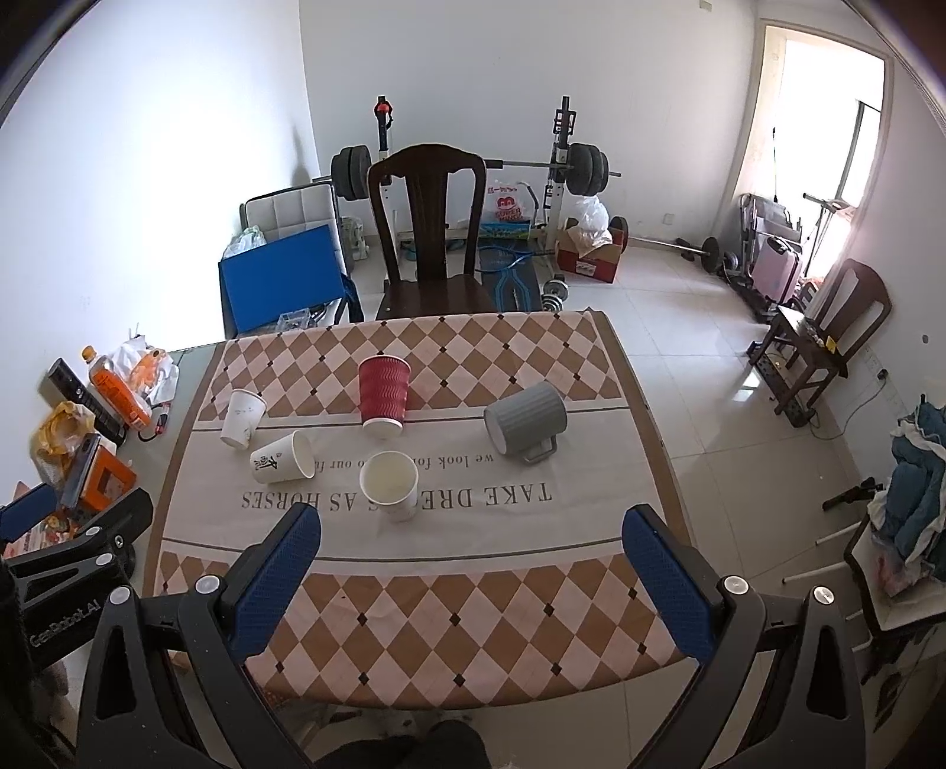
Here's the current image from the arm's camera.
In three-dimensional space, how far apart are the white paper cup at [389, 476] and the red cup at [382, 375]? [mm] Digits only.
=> 171
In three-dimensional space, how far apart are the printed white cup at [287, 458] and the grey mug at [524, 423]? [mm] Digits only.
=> 349
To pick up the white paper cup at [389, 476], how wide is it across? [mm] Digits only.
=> 76
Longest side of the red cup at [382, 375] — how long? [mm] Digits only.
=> 133
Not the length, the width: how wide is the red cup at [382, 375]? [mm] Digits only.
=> 76
